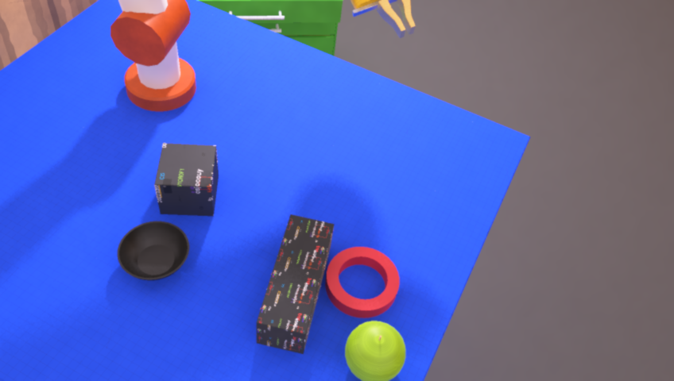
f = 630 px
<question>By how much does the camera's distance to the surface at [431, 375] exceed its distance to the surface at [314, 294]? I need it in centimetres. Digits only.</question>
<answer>66</answer>
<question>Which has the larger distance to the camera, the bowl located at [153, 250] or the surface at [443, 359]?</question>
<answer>surface at [443, 359]</answer>
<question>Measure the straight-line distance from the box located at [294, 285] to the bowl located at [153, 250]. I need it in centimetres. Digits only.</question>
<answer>24</answer>
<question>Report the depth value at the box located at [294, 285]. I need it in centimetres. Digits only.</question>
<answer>89</answer>
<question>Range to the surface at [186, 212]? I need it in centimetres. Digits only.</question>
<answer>102</answer>
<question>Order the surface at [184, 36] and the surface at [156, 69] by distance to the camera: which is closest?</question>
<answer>surface at [156, 69]</answer>
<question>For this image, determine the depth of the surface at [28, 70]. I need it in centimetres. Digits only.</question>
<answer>120</answer>
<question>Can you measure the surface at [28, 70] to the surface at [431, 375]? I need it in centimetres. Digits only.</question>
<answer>113</answer>
